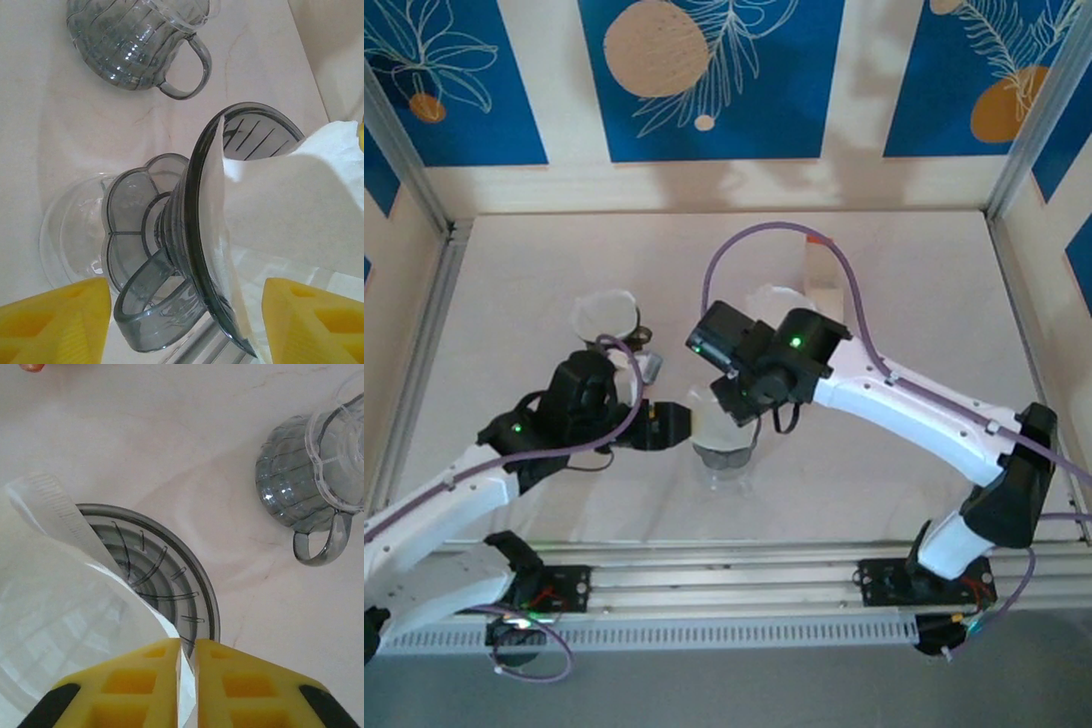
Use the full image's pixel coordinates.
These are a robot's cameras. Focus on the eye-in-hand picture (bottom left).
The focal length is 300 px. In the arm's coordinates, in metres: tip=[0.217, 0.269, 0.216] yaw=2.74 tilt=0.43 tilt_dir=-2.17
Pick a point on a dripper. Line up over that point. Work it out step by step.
Dripper: at (162, 577)
Where the gripper would land: (179, 611)
Gap right in the image ≈ -0.008 m
Gap up in the image ≈ 0.015 m
Image right, in the arm's axes = (cos(yaw), sin(yaw)) = (cos(2.74), sin(2.74)) = (-0.920, 0.391)
Image up, in the arm's axes = (-sin(yaw), cos(yaw)) = (-0.391, -0.920)
Move = gap right × image right + gap up × image up = -0.008 × (-0.920, 0.391) + 0.015 × (-0.391, -0.920) = (0.001, -0.017) m
New position = tip + move = (0.217, 0.269) + (0.001, -0.017) = (0.218, 0.252) m
Length of the move = √(0.001² + (-0.017)²) = 0.017 m
Already lined up (within 0.02 m)? 0.017 < 0.02, so yes
